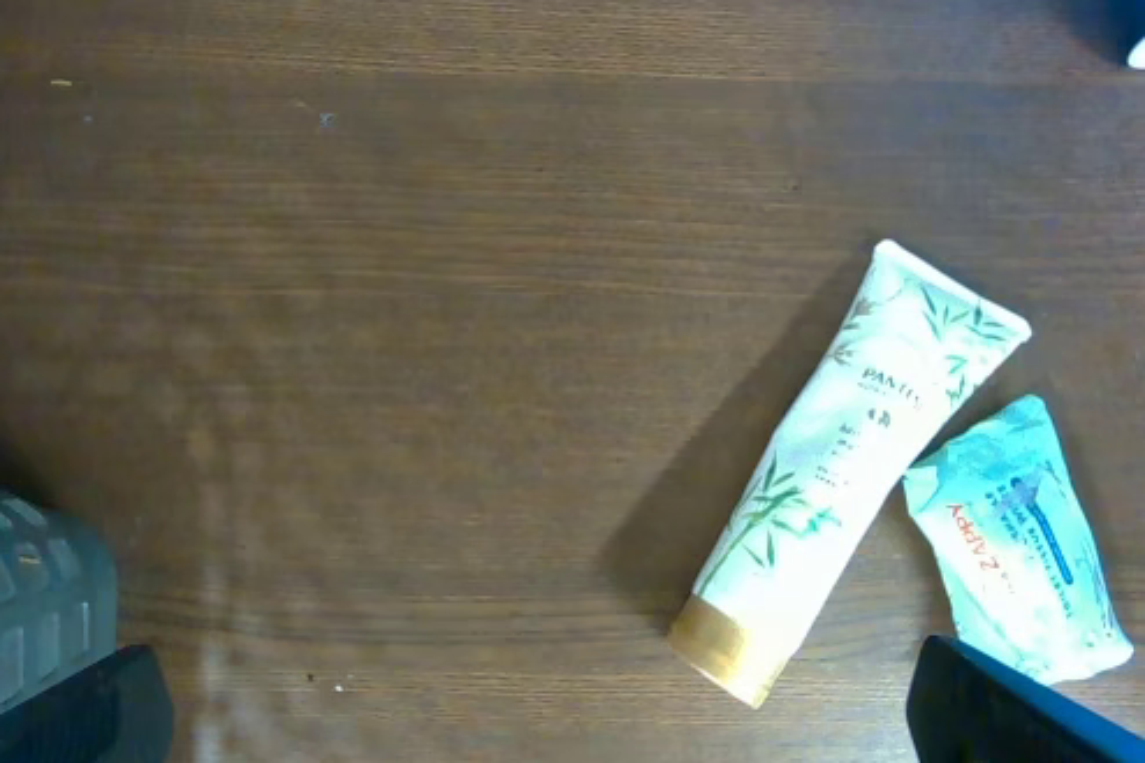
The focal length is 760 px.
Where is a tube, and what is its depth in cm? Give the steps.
Position in the image: (925, 337)
Endpoints: (685, 658), (959, 283)
Apparent size = √((959 - 685)² + (658 - 283)²) = 464 px
True size ≈ 21.0 cm
Distance = focal length · true size / apparent size = 760 · 21.0 / 464 = 34.4 cm
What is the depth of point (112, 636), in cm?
34.0
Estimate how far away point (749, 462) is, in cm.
35.4
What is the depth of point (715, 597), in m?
0.32
